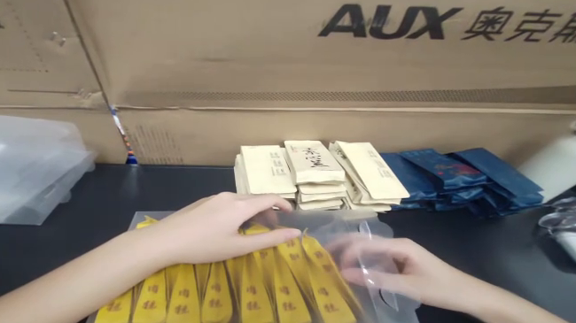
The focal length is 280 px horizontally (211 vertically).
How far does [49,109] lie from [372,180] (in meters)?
0.419

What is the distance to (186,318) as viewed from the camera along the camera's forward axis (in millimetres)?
183

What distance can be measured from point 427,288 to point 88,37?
0.437 m

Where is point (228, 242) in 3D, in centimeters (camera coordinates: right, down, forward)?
(-4.9, 8.9, 21.8)

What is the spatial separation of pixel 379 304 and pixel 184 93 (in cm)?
34.4

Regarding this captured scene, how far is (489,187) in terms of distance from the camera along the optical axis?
386 millimetres

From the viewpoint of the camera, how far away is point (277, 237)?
0.785 feet

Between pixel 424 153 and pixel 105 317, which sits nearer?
pixel 105 317

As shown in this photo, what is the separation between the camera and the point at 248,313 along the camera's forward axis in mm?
194

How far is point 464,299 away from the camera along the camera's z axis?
23.0 centimetres

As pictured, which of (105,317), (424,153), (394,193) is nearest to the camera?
(105,317)

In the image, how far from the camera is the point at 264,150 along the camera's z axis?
0.387m

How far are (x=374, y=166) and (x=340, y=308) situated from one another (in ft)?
0.746

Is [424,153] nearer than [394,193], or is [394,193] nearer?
[394,193]

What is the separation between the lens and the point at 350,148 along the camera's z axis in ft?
1.281

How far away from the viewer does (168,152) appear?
0.409 meters

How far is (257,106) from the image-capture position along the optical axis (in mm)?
368

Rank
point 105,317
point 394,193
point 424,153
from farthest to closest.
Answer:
point 424,153, point 394,193, point 105,317

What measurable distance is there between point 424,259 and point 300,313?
12.8 centimetres

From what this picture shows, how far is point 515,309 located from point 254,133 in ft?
1.173

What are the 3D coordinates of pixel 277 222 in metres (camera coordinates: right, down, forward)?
(-0.013, 0.088, 0.298)

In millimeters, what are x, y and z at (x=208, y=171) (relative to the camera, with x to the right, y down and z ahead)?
(-137, 22, 466)
